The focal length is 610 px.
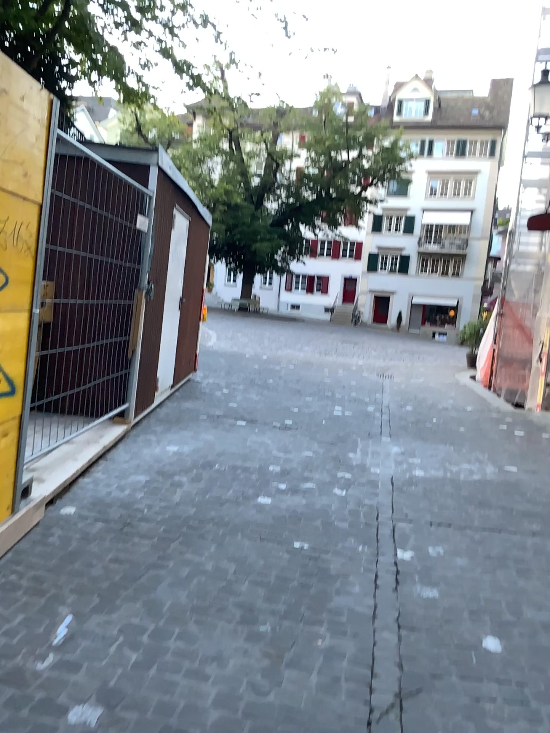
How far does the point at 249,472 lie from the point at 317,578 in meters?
1.62

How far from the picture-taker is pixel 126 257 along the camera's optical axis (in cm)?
459

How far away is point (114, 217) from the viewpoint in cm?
419

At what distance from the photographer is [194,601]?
8.59 feet

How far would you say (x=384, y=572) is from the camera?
3.11 m

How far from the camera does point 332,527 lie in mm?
3639

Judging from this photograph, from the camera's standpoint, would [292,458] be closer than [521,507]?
No

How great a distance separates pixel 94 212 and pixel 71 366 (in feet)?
3.21

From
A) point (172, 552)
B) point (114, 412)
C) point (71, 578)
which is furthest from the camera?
point (114, 412)

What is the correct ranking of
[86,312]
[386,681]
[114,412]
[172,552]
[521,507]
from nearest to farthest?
[386,681]
[172,552]
[86,312]
[521,507]
[114,412]

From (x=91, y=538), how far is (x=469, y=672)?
187 cm

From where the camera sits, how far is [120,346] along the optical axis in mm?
4754

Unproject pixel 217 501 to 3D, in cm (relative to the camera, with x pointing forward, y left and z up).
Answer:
(388, 36, -91)

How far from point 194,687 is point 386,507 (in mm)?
2228

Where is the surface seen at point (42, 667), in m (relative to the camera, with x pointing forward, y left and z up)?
(2.06, 0.78, -1.05)

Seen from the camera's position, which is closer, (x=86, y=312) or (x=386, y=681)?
(x=386, y=681)

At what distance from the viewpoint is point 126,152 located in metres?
4.37

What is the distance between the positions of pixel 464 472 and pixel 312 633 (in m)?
2.71

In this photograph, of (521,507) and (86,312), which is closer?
(86,312)

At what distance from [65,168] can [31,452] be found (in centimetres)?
152

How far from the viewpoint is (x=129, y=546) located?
3070 millimetres

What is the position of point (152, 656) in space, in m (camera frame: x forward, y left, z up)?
(2.19, 0.44, -1.07)

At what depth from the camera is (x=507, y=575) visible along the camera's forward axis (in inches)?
125
